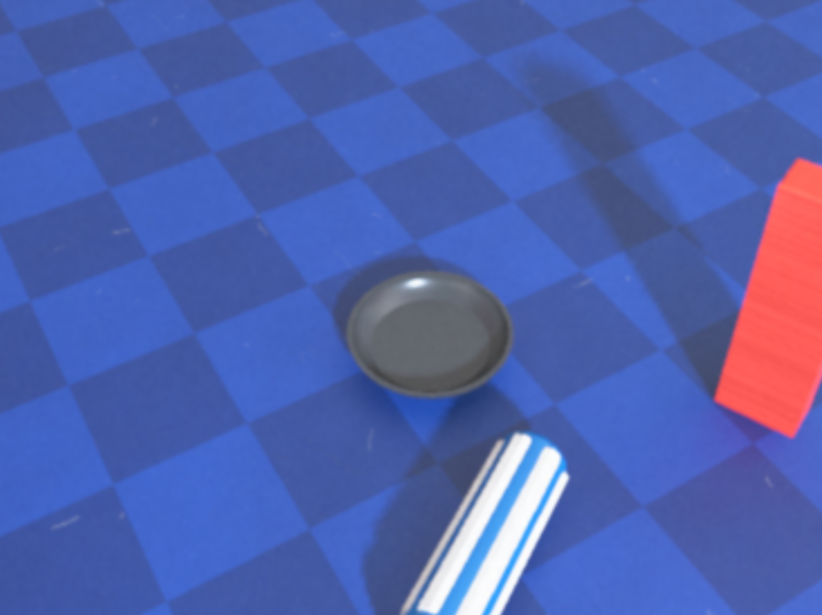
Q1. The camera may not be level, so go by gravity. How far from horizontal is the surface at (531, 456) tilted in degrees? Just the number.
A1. 7

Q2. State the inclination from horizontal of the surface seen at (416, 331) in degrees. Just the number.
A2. 0

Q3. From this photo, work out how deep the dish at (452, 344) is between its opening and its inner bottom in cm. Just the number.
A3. 0.7

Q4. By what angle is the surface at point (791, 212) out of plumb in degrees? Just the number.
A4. 0

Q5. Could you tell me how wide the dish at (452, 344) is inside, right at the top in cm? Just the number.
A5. 5.2

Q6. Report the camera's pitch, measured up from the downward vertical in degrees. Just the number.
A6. 43

